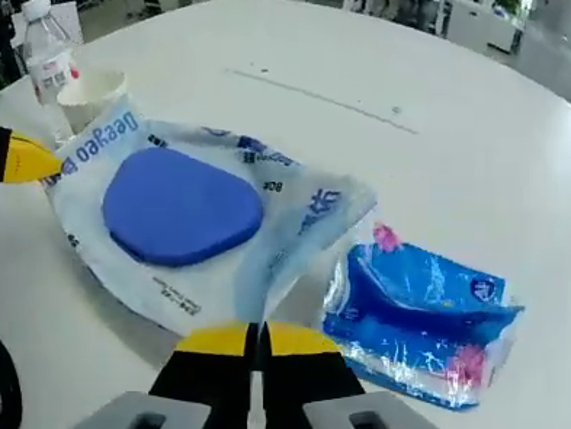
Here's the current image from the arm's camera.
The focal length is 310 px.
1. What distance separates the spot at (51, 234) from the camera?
20.7 centimetres
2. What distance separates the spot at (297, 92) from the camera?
38.0 centimetres
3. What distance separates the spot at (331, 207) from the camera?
14.1 centimetres
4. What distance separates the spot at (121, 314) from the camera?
17.6 centimetres
